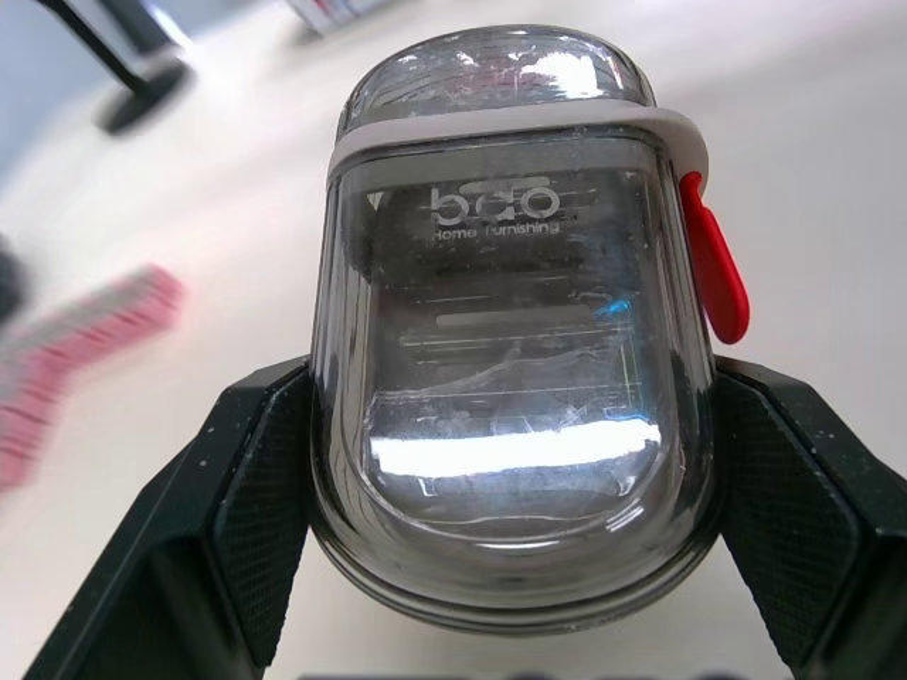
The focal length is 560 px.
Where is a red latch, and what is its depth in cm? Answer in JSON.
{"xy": [719, 282], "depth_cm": 10.2}
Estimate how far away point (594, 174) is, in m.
0.09
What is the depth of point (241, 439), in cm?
6.9
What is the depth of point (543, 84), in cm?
10.3
